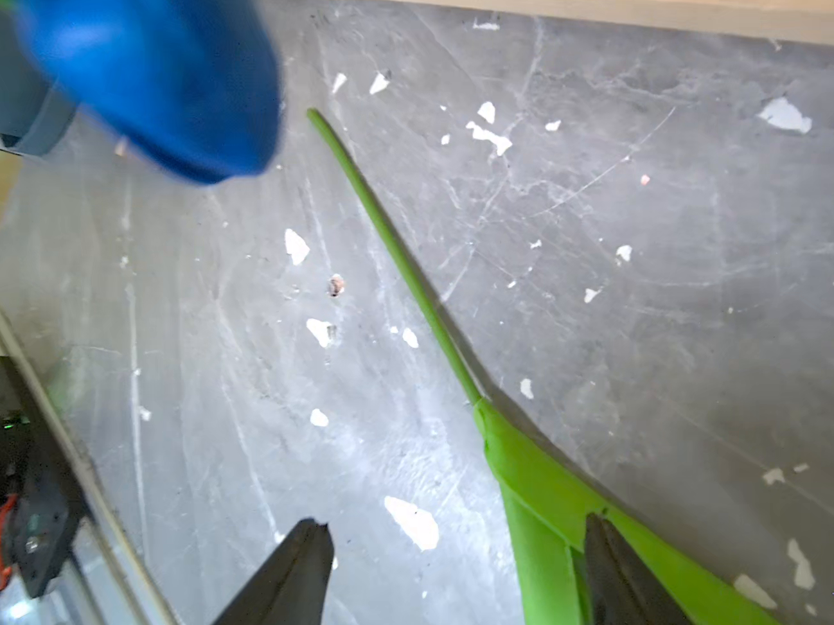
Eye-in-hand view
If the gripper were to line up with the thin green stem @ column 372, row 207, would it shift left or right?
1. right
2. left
2.
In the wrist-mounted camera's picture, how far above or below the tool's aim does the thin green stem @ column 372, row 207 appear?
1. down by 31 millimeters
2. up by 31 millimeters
2.
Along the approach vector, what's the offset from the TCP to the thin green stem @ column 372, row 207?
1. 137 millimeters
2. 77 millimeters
1.
